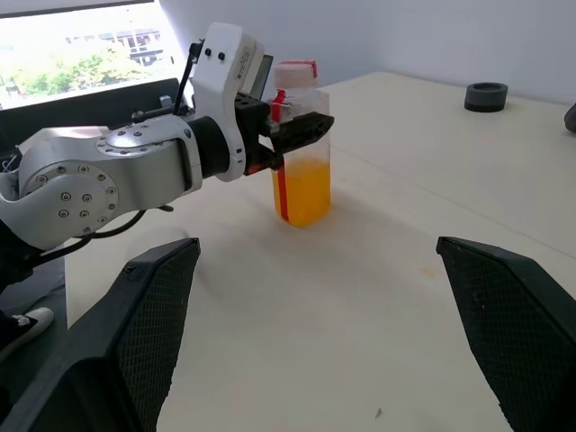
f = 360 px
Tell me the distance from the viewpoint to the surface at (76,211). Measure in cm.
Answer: 23 cm, roughly.
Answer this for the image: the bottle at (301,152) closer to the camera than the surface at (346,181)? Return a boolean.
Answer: true
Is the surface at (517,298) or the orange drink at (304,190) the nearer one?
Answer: It looks like the surface at (517,298) is nearer.
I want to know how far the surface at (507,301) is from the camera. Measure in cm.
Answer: Looks like 7 cm.
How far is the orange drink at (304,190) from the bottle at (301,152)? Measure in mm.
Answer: 43 mm or so.
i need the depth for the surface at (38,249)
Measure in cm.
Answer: About 24 cm from the camera.
